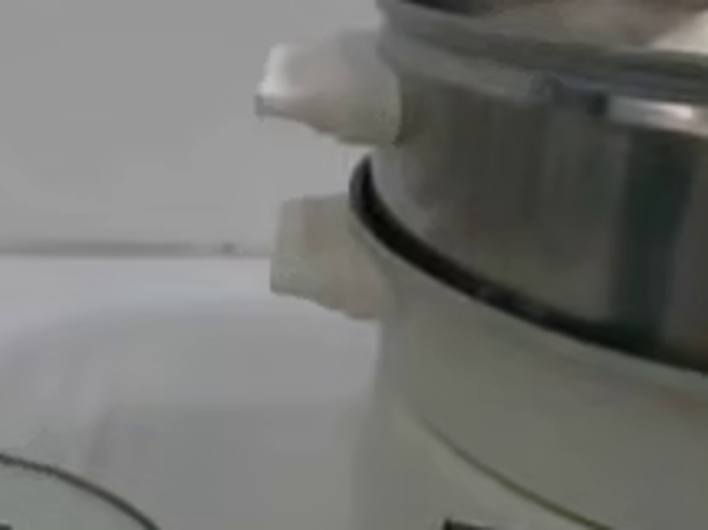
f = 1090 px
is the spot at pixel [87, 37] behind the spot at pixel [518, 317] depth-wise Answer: Yes.
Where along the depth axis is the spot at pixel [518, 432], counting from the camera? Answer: About 311 millimetres.
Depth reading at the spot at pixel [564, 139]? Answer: About 280 millimetres.
